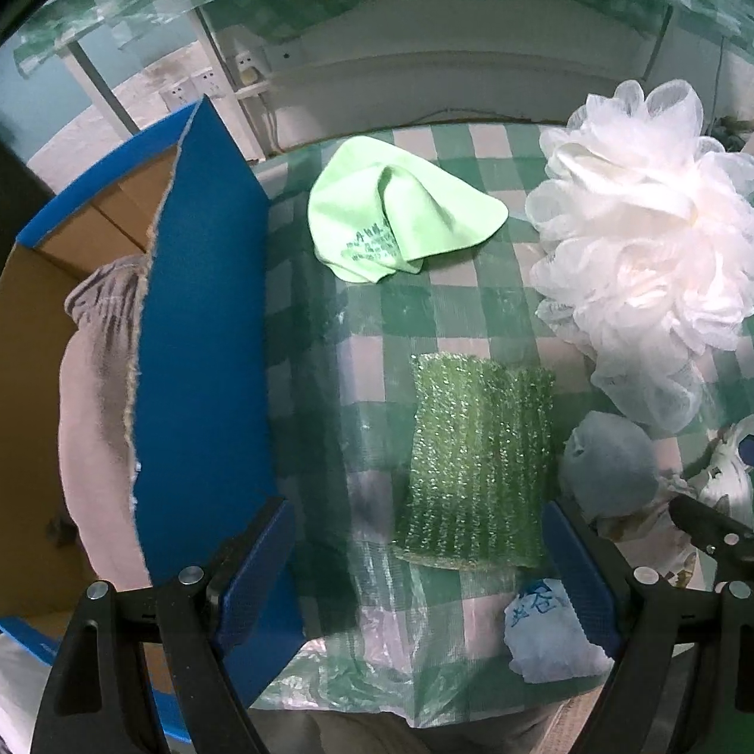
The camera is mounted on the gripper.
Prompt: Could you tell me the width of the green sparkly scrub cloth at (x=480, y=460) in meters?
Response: I'd estimate 0.071m.

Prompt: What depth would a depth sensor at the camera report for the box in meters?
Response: 0.117m from the camera.

